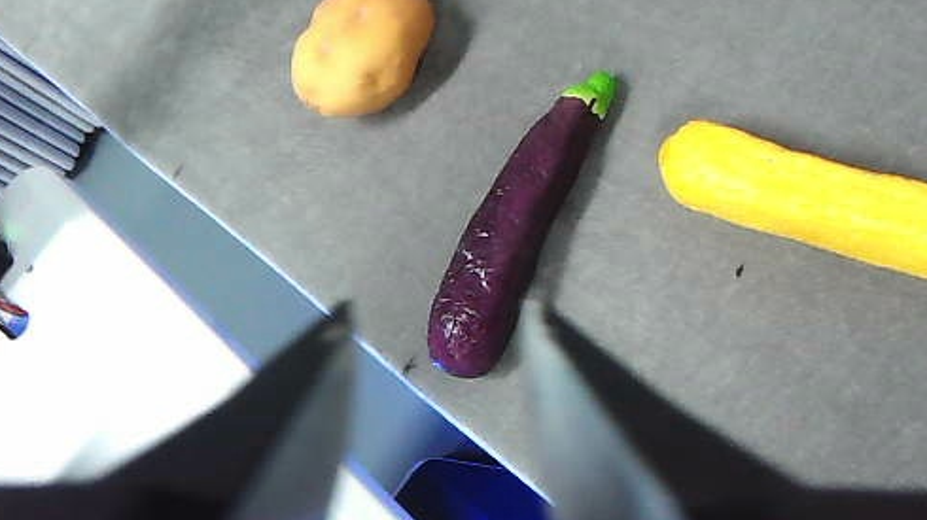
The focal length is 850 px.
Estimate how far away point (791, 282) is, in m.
0.361
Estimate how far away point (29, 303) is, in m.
0.543
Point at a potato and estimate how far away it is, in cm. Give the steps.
Pixel: (358, 53)
Edges: (313, 15), (413, 73)
Size in the image = sqrt((413 - 313)^2 + (73 - 15)^2) = 116 px
True size: about 6.6 cm
Distance from the camera = focal length * true size / size in the image = 850 * 6.6 / 116 = 48.4 cm
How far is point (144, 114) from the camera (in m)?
0.577
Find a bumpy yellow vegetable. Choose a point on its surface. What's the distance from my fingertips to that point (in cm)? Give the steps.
Where the fingertips would meet: at (441, 320), depth: about 13.4 cm
Bumpy yellow vegetable: at (909, 225), depth: about 32.1 cm
Ahead = object depth - fingertip depth = 32.1 - 13.4 = 18.7 cm
Right of the fingertips: about 17.5 cm
Down from the fingertips: about 0.0 cm
Total distance = sqrt(ahead^2 + right^2 + down^2) = sqrt(18.7^2 + 17.5^2 + 0.0^2) = 25.6 cm
